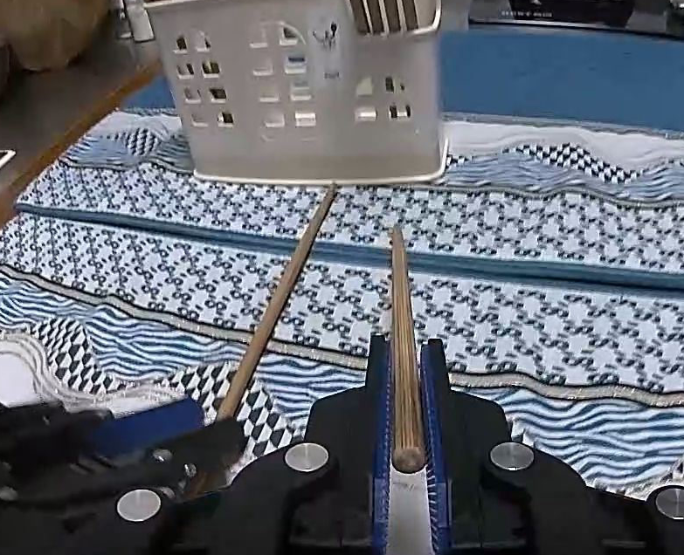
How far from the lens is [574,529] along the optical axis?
0.062 m

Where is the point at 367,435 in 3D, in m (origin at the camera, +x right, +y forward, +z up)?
(0.004, 0.092, -0.028)

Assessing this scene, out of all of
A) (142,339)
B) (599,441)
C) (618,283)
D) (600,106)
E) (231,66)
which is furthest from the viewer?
(600,106)

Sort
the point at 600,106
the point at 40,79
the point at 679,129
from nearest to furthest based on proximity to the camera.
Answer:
the point at 679,129 → the point at 600,106 → the point at 40,79

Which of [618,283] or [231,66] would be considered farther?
[231,66]

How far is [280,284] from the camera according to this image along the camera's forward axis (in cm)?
31.1

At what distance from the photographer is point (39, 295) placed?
13.39 inches

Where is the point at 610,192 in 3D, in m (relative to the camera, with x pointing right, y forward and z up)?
(0.176, 0.320, 0.054)

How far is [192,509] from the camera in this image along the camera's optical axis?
77 millimetres

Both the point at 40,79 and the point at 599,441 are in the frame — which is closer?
the point at 599,441

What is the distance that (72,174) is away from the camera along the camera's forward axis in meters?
0.446

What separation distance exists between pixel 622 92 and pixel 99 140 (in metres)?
0.498

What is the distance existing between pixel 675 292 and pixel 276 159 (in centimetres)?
27.3

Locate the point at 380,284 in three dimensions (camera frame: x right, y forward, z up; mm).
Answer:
(21, 302, -4)

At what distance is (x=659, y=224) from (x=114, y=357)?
0.336 metres

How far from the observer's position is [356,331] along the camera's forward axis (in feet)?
0.920

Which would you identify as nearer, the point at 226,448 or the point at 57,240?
the point at 226,448

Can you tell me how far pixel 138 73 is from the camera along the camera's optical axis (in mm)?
666

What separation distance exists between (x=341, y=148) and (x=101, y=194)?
8.13 inches

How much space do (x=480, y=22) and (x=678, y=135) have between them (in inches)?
15.54

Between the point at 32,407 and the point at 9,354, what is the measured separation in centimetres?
12.6

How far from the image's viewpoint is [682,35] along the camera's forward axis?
593 millimetres

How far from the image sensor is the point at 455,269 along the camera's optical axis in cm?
29.9
